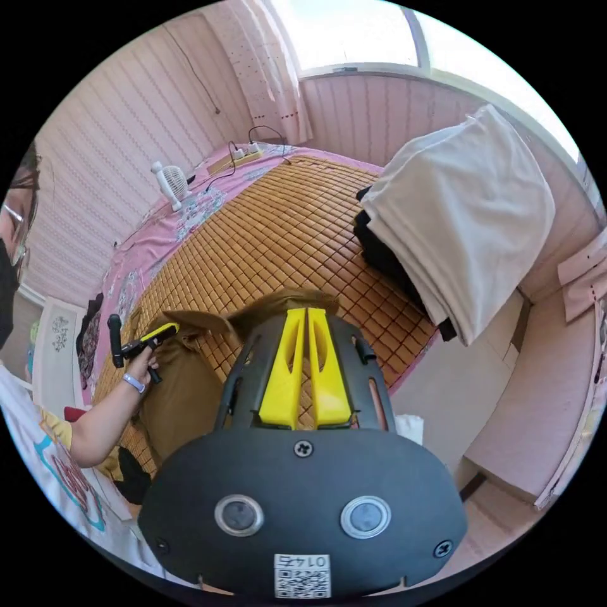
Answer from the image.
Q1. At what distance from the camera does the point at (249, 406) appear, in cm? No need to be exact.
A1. That's 6 centimetres.

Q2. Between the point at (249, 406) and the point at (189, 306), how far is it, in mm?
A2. Just about 468 millimetres.

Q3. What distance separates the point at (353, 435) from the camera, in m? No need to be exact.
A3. Around 0.05 metres.

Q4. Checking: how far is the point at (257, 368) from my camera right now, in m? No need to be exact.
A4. Roughly 0.07 metres.

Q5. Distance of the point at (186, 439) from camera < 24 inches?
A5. yes

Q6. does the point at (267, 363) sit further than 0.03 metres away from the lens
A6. yes

